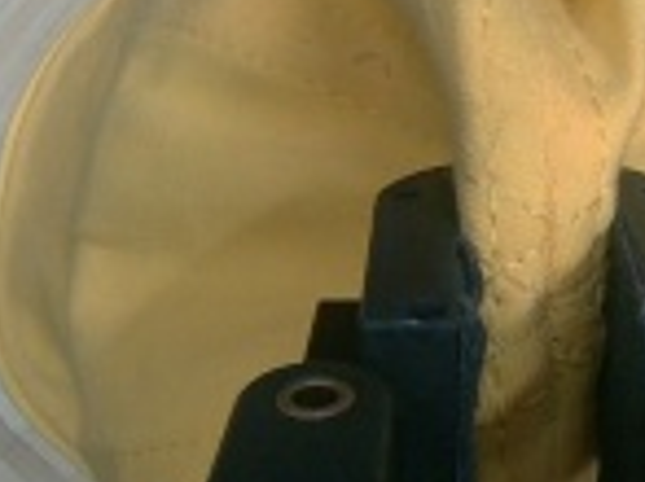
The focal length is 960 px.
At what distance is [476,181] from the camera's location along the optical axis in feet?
0.282

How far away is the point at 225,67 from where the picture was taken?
0.463 ft

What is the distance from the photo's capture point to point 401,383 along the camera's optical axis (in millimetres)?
79

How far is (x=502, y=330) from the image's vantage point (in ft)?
0.290

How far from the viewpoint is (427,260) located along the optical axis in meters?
0.086

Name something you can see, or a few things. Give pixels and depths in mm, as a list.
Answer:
- yellow hat (256, 111): 136 mm

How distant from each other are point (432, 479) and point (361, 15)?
0.070 metres

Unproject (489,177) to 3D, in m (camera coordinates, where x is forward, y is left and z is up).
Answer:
(0.086, -0.015, 0.006)

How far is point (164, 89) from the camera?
0.146 m

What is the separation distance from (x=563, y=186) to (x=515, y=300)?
0.46 inches

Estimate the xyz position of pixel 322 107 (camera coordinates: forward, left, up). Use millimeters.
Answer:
(133, 0, 19)

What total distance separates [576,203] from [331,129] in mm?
50

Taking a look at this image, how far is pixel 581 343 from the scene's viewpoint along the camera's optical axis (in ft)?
0.301

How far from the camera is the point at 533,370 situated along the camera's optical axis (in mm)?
90
